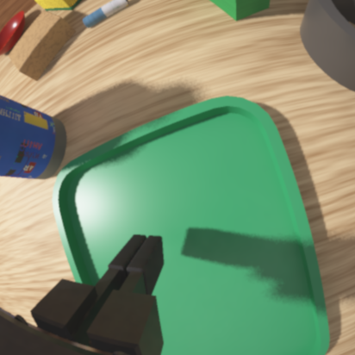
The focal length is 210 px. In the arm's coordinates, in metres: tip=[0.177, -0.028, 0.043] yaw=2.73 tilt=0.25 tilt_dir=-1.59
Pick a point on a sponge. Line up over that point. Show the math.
Sponge: pixel (65, 0)
Where the gripper would land: (161, 241)
Error right in the picture ≈ -0.148 m
Error up in the picture ≈ 0.266 m
Picture right, in the arm's axes = (cos(yaw), sin(yaw)) = (cos(2.73), sin(2.73)) = (-0.916, 0.400)
Picture up, in the arm's axes = (-sin(yaw), cos(yaw)) = (-0.400, -0.916)
Move = error right × picture right + error up × picture up = -0.148 × (-0.916, 0.400) + 0.266 × (-0.400, -0.916) = (0.029, -0.303) m
Target = tip + move = (0.177, -0.028) + (0.029, -0.303) = (0.206, -0.331) m
Distance to move = √(0.029² + (-0.303)²) = 0.304 m
Lined up already (within 0.02 m)? 0.304 ≥ 0.02, so no
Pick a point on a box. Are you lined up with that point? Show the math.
Box: pixel (40, 44)
Where the gripper would land: (161, 241)
Error right in the picture ≈ -0.145 m
Error up in the picture ≈ 0.184 m
Picture right, in the arm's axes = (cos(yaw), sin(yaw)) = (cos(2.73), sin(2.73)) = (-0.916, 0.400)
Picture up, in the arm's axes = (-sin(yaw), cos(yaw)) = (-0.400, -0.916)
Move = error right × picture right + error up × picture up = -0.145 × (-0.916, 0.400) + 0.184 × (-0.400, -0.916) = (0.059, -0.227) m
Target = tip + move = (0.177, -0.028) + (0.059, -0.227) = (0.236, -0.255) m
Distance to move = √(0.059² + (-0.227)²) = 0.235 m
Lined up (within 0.02 m)? 0.235 ≥ 0.02, so no
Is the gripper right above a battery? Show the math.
Battery: pixel (105, 11)
Where the gripper would land: (161, 241)
Error right in the picture ≈ -0.077 m
Error up in the picture ≈ 0.216 m
Picture right, in the arm's axes = (cos(yaw), sin(yaw)) = (cos(2.73), sin(2.73)) = (-0.916, 0.400)
Picture up, in the arm's axes = (-sin(yaw), cos(yaw)) = (-0.400, -0.916)
Move = error right × picture right + error up × picture up = -0.077 × (-0.916, 0.400) + 0.216 × (-0.400, -0.916) = (-0.016, -0.229) m
Target = tip + move = (0.177, -0.028) + (-0.016, -0.229) = (0.161, -0.257) m
Distance to move = √((-0.016)² + (-0.229)²) = 0.230 m
Lined up (within 0.02 m)? 0.230 ≥ 0.02, so no
